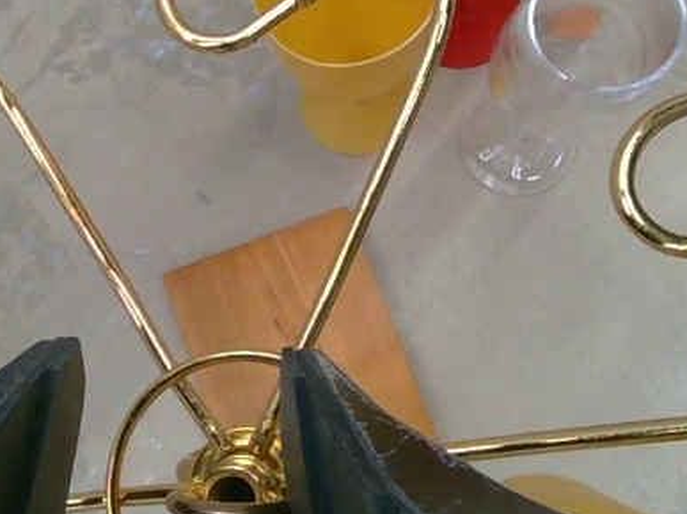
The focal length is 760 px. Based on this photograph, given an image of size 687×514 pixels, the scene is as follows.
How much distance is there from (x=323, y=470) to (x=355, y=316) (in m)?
0.364

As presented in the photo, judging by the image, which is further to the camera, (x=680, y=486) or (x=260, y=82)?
(x=260, y=82)

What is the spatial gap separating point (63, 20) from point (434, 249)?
0.297m

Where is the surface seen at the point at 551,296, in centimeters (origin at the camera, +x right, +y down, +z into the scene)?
(11.8, 2.3, 47.3)

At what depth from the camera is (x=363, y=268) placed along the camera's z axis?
0.460 m

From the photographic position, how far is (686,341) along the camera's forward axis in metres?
0.469

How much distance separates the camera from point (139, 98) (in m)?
0.495

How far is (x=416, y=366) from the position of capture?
469 mm

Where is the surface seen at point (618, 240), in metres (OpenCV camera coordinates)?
(0.157, -0.011, 0.476)

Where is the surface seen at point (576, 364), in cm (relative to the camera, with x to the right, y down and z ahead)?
(13.0, 6.1, 46.8)

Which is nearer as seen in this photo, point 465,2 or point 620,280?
point 465,2

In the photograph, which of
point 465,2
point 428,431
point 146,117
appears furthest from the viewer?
point 146,117

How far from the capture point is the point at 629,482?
45.9 centimetres

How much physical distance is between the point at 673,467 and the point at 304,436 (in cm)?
40.9

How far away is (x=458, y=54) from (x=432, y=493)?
428 mm

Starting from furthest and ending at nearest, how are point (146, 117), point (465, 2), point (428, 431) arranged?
point (146, 117) > point (428, 431) > point (465, 2)

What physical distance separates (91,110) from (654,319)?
371 mm

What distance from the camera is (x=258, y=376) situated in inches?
17.82

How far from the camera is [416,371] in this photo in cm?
46.9

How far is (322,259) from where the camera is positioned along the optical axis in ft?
1.509

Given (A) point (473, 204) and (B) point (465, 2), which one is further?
(A) point (473, 204)

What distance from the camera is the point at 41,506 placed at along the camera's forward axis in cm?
10.4
